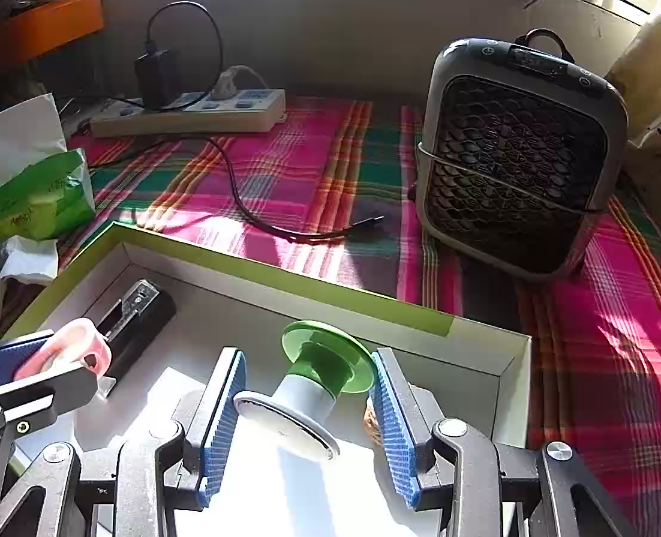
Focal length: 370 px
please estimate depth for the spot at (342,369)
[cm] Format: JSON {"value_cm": 10.8}
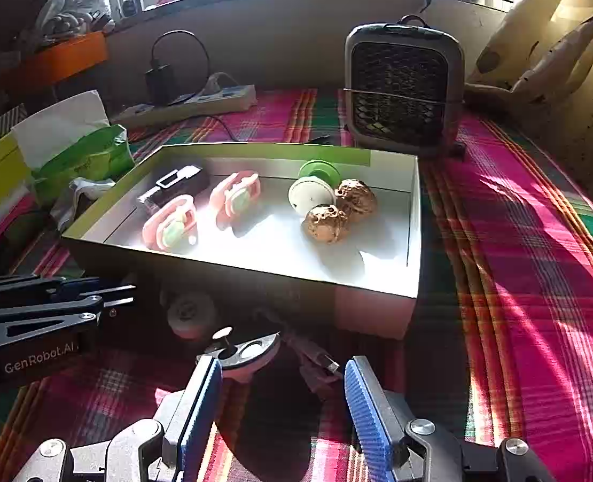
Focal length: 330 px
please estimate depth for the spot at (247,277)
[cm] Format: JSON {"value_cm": 16.1}
